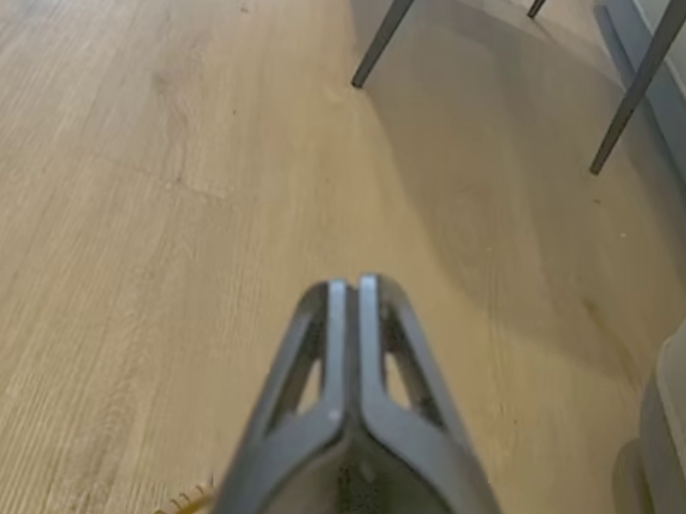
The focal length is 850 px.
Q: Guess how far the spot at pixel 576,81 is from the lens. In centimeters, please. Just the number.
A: 141.5
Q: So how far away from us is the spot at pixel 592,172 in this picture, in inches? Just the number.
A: 47.7
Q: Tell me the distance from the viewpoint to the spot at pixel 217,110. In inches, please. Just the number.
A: 37.6
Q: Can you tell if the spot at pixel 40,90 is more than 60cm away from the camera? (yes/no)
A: yes
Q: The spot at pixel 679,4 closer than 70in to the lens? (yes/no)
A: yes
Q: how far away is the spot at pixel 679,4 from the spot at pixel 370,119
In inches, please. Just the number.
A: 17.9
